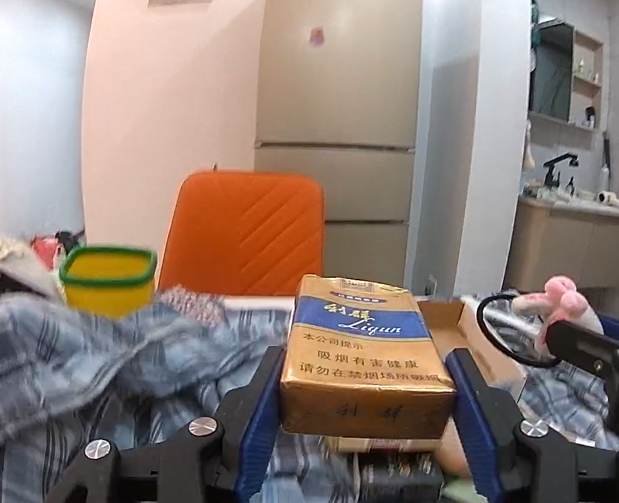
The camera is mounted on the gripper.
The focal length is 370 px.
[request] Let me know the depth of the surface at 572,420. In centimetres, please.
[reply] 28.8 centimetres
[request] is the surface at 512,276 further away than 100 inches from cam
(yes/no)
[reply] No
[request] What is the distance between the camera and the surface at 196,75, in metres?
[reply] 1.490 metres
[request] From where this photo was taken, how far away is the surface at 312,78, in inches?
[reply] 42.0 inches
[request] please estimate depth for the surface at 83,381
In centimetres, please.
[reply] 19.3 centimetres
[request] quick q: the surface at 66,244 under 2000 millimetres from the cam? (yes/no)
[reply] No
